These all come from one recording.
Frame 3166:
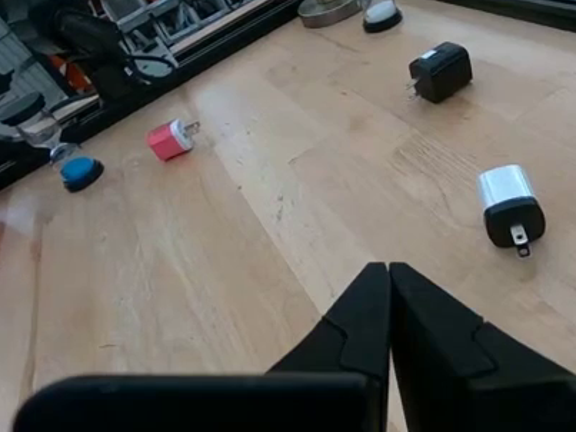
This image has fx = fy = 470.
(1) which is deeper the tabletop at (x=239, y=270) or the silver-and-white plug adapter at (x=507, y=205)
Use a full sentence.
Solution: For the tabletop at (x=239, y=270) versus the silver-and-white plug adapter at (x=507, y=205), the deeper object is the tabletop.
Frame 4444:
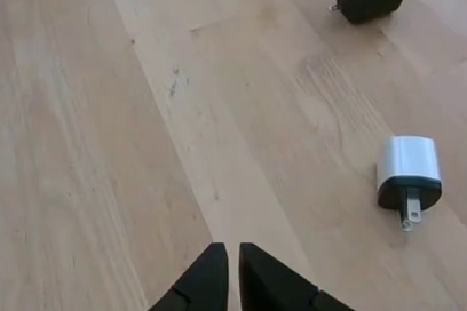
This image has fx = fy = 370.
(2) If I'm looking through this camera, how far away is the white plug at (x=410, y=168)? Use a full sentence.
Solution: The distance from the camera to the white plug at (x=410, y=168) is 20.2 cm.
